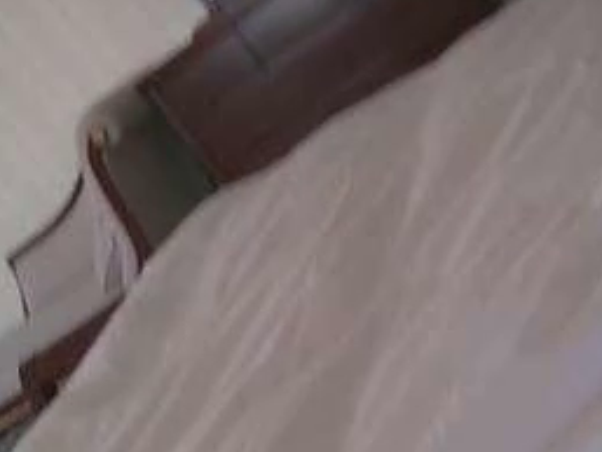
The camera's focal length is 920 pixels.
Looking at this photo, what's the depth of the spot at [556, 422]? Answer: 45.5cm
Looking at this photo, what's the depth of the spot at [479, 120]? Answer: 100.3cm
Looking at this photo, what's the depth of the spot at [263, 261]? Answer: 107.2cm
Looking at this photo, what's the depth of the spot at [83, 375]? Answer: 123.2cm
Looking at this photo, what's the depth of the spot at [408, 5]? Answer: 287.7cm
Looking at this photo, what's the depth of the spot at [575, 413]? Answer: 45.4cm
